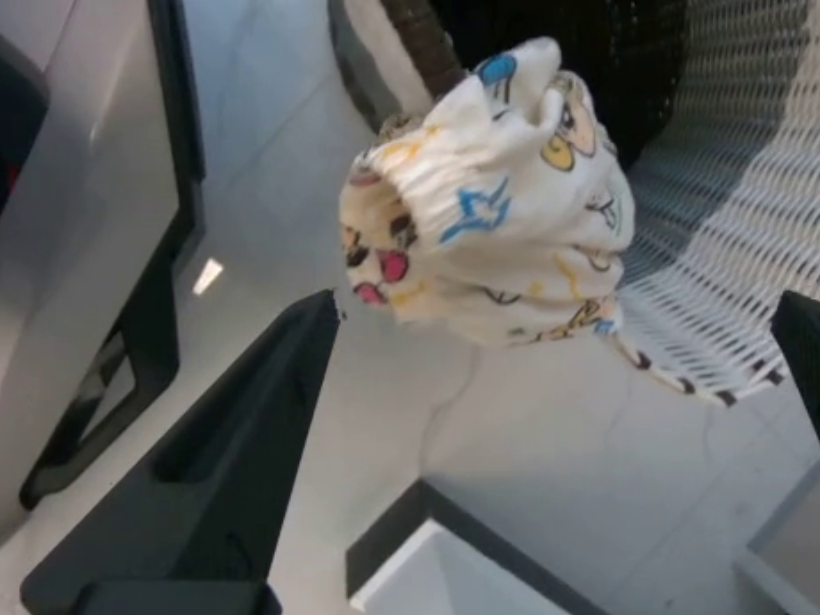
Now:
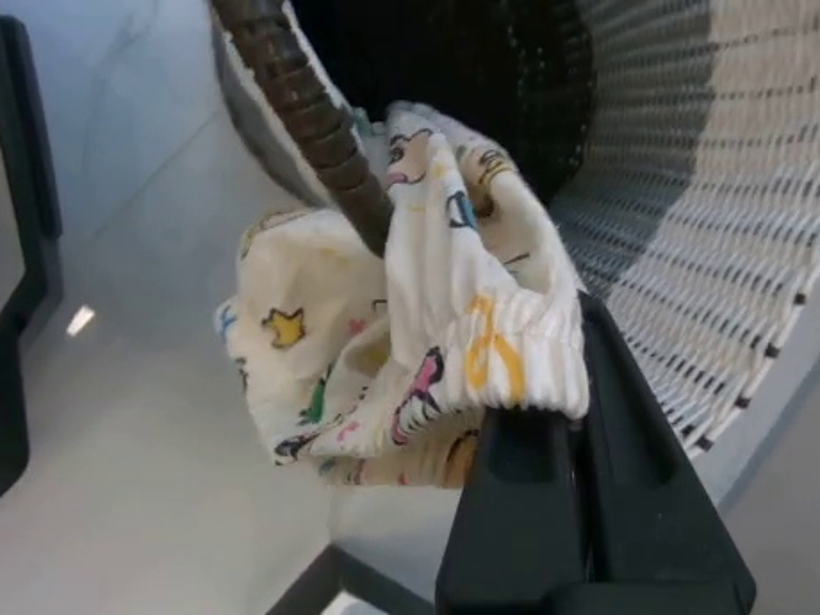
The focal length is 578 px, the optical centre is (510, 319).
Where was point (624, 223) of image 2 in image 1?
[709, 173]
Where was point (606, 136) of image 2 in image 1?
[696, 88]
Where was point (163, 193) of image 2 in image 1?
[283, 150]
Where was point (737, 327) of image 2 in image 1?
[815, 267]
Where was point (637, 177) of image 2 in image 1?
[724, 126]
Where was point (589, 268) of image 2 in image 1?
[671, 217]
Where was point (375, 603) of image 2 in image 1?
[456, 532]
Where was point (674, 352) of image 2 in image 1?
[750, 293]
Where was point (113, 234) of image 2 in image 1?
[241, 186]
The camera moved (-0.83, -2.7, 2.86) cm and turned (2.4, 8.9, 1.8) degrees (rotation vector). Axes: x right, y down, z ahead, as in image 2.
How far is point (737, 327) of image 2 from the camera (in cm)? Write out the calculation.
Same point in image 1: (815, 267)
Lens distortion: small
Corrected for the turn = (815, 267) rotated by (-2.4, -8.9, -1.8) degrees = (706, 286)
Disparity in y = 286 - 327 = -41 px
Pixels from centre = 286 - 319 = -33 px
Depth = (focal length * move down - pixels from centre * move ahead) / disparity = (578 * (-2.7) - (-33) * 2.86) / (-41) = (-1560.6 - (-94.38)) / (-41) = -1466.22 / (-41) = 35.8 cm
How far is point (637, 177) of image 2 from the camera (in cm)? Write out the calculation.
Same point in image 1: (724, 126)
Lens distortion: small
Corrected for the turn = (724, 126) rotated by (-2.4, -8.9, -1.8) degrees = (619, 155)
Disparity in y = 155 - 177 = -22 px
Pixels from centre = 155 - 319 = -164 px
Depth = (focal length * move down - pixels from centre * move ahead) / disparity = (578 * (-2.7) - (-164) * 2.86) / (-22) = (-1560.6 - (-469.04)) / (-22) = -1091.56 / (-22) = 49.6 cm
